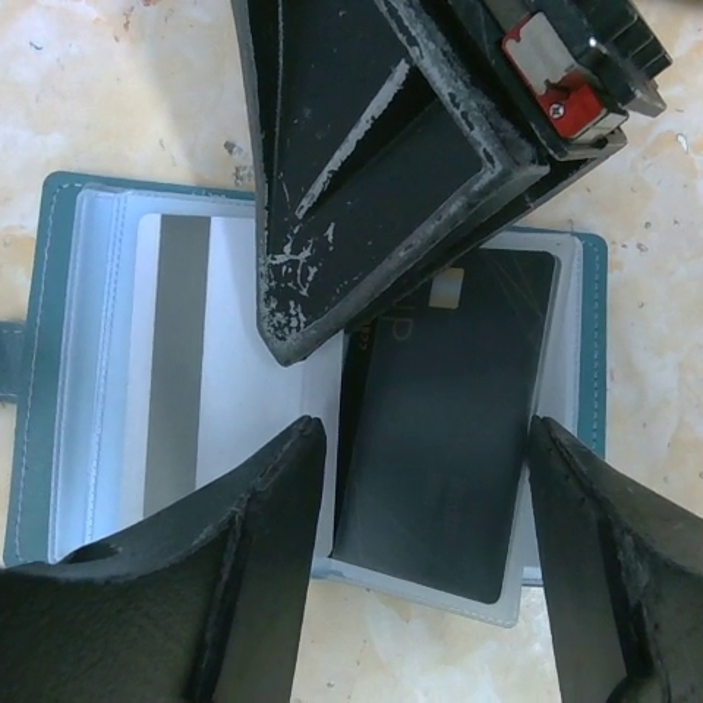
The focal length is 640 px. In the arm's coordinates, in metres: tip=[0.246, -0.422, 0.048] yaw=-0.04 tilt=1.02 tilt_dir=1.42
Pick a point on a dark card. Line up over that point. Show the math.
Dark card: pixel (441, 366)
Where the gripper would land: (415, 434)
Error right in the picture ≈ 0.005 m
Error up in the picture ≈ 0.017 m
Picture right, in the arm's axes = (cos(yaw), sin(yaw)) = (cos(-0.04), sin(-0.04)) = (0.999, -0.040)
Picture up, in the arm's axes = (-sin(yaw), cos(yaw)) = (0.040, 0.999)
Move = error right × picture right + error up × picture up = 0.005 × (0.999, -0.040) + 0.017 × (0.040, 0.999) = (0.006, 0.017) m
New position = tip + move = (0.246, -0.422) + (0.006, 0.017) = (0.252, -0.405) m
Length of the move = √(0.006² + 0.017²) = 0.018 m
Lined up to begin with (within 0.02 m)? 0.018 < 0.02, so yes
